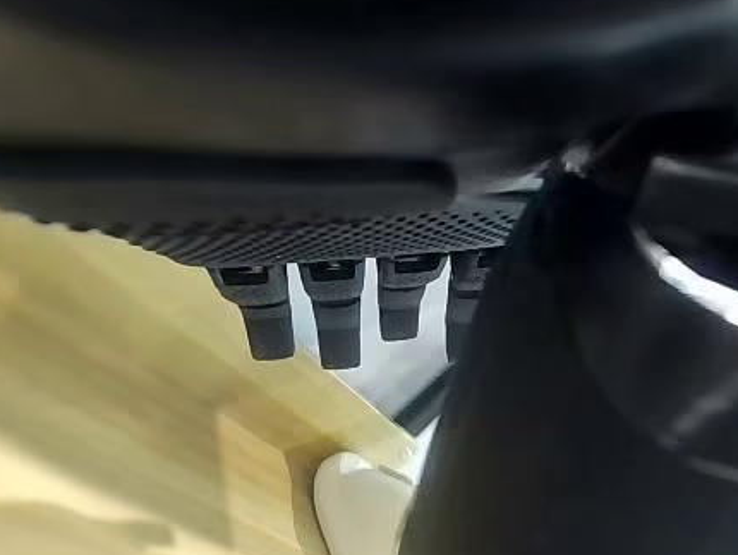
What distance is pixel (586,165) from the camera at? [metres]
~0.061 metres.

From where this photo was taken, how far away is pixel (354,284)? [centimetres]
~14.1 centimetres.

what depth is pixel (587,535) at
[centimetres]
~6.0 centimetres.

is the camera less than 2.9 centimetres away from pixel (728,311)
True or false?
False.

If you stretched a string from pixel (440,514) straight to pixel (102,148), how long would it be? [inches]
~2.6 inches.

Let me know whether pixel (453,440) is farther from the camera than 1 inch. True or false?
True.

